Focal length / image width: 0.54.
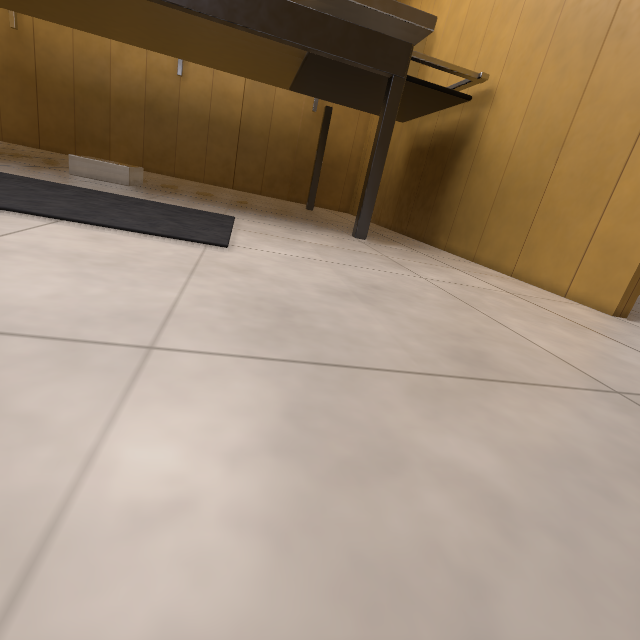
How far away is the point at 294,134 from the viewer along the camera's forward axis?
352.8 cm

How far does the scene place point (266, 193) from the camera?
12.079 feet

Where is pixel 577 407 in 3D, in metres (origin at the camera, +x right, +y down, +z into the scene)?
(0.302, 0.103, 0.421)

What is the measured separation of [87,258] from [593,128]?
157.3 cm

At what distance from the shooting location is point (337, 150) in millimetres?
3656

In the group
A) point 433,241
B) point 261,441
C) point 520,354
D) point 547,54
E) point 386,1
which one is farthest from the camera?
point 433,241

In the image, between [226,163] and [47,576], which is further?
[226,163]

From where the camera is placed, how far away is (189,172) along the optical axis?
136.97 inches

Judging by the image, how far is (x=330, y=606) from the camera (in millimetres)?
163

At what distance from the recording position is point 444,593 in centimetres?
17.9

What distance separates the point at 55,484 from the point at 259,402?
0.142m

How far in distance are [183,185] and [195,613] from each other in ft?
9.472

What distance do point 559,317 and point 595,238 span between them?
1.580ft

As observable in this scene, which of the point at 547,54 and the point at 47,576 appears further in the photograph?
the point at 547,54

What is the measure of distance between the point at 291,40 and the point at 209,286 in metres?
1.258

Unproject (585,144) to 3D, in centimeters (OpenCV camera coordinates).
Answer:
(93.1, -61.5, 125.5)

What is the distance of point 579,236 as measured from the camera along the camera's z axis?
1.234 meters

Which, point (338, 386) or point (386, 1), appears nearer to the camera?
point (338, 386)

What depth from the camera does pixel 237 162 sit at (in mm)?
3525

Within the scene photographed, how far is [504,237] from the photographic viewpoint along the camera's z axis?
1.581 meters

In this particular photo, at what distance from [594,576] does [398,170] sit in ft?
9.555

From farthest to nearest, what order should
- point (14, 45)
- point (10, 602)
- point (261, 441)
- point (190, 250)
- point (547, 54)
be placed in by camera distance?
point (14, 45) → point (547, 54) → point (190, 250) → point (261, 441) → point (10, 602)

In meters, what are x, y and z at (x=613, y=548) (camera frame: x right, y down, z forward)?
(0.188, 0.147, 0.230)
